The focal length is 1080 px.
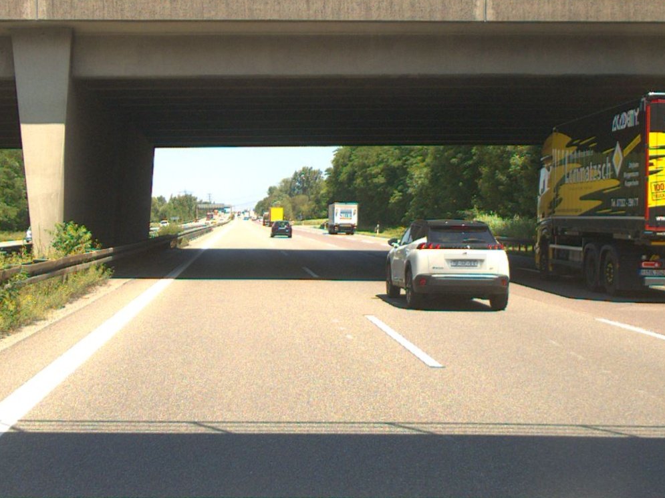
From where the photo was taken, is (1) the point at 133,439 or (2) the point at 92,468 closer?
(2) the point at 92,468

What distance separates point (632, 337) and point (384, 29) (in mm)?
13720

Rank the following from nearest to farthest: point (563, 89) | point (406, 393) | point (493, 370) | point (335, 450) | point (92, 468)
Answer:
point (92, 468) → point (335, 450) → point (406, 393) → point (493, 370) → point (563, 89)

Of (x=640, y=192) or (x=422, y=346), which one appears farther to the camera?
(x=640, y=192)

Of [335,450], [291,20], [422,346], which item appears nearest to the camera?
[335,450]

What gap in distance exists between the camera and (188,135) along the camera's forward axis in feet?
150

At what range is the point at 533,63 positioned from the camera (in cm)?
2774

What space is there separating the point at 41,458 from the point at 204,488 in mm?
1346

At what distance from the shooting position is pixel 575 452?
746 centimetres

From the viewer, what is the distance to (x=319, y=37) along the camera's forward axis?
26.8 meters

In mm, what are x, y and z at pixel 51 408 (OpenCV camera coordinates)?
(-2265, 1227, 8647)

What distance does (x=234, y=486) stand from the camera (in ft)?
20.4

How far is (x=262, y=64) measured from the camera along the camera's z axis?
26665 mm

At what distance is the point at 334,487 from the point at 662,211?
15463 mm

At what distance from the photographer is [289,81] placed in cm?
2943

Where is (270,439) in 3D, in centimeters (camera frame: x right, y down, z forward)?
(-43, 126, 749)

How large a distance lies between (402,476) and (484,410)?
2552mm

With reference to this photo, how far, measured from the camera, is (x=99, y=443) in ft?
24.2

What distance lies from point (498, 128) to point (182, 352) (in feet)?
122

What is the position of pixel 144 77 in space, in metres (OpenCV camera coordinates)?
(-4.63, -4.03, 26.29)

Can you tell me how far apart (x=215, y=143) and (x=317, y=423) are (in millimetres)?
44060

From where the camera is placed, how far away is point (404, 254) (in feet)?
67.5

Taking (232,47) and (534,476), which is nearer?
(534,476)
